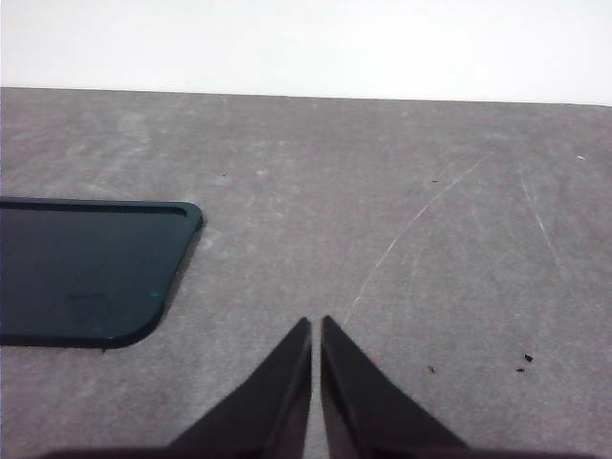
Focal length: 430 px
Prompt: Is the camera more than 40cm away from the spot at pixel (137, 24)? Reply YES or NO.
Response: YES

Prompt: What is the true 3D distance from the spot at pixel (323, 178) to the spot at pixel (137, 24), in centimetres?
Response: roughly 40.5cm

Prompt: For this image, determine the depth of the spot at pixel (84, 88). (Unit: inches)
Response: roughly 27.1in

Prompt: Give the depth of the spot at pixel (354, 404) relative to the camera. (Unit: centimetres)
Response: roughly 7.8cm

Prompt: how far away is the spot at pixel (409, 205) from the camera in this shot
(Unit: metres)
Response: roughly 0.416m

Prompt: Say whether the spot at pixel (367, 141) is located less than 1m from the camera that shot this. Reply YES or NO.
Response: YES

